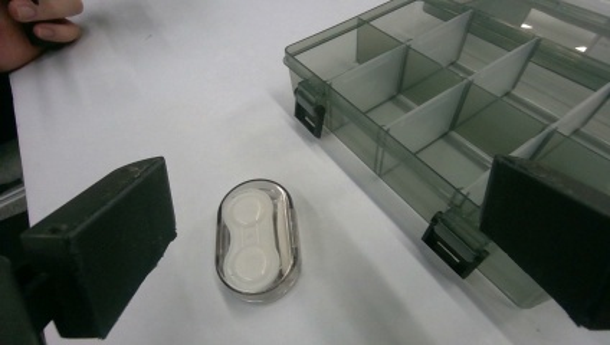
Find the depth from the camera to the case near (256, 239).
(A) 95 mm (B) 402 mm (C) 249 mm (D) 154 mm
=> (D)
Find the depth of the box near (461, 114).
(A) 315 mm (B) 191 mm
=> (B)
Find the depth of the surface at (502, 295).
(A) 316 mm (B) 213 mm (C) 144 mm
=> (C)
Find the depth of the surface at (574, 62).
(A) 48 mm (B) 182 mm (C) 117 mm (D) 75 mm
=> (B)
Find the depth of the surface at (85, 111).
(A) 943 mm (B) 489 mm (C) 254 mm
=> (C)
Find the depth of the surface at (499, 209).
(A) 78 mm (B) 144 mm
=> (A)
